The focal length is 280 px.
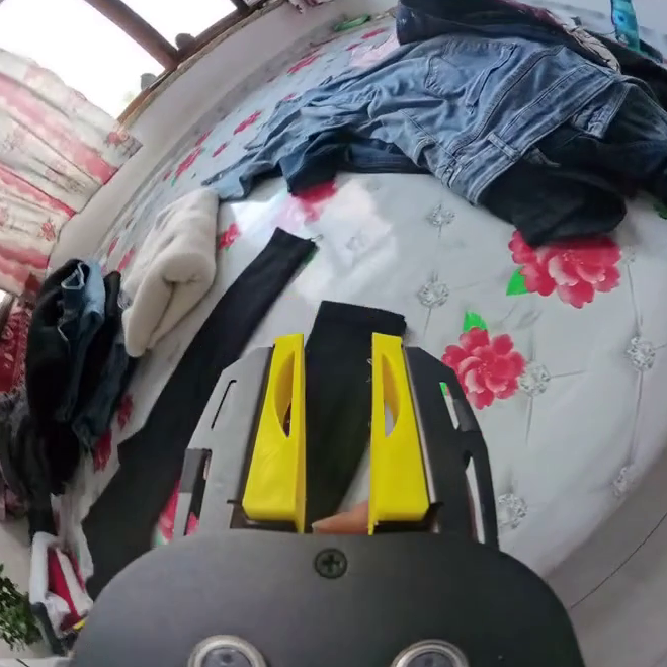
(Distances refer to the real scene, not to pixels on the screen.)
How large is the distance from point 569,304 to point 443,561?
308 millimetres

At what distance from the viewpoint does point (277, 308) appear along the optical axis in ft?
1.382

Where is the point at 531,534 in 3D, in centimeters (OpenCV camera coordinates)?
(17.8, 17.4, 17.5)

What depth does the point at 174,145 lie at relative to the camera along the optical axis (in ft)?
4.125

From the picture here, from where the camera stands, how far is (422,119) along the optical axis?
1.174 feet

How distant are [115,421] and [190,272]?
446 millimetres

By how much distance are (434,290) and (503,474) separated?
20.8cm

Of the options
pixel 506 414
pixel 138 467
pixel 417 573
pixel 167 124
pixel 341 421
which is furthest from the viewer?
pixel 167 124

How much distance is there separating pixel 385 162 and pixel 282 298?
0.941 ft

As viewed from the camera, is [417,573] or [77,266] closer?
[417,573]

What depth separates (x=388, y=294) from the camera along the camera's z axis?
0.344 metres

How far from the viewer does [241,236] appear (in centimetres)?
56.1

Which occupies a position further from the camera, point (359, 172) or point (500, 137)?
point (359, 172)

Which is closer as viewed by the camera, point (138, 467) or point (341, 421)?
point (341, 421)

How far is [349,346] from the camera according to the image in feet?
1.109

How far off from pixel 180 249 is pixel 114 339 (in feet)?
0.870

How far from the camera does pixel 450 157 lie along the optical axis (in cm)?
32.8

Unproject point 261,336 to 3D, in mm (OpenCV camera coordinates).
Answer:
(-107, 4, 412)

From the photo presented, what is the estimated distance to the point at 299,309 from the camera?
40.1 cm

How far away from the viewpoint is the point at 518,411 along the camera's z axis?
228mm

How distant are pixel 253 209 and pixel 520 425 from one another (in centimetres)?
62.1

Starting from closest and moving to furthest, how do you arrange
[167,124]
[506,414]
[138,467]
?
[506,414] < [138,467] < [167,124]

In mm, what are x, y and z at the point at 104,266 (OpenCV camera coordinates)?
(-1150, -349, 1131)
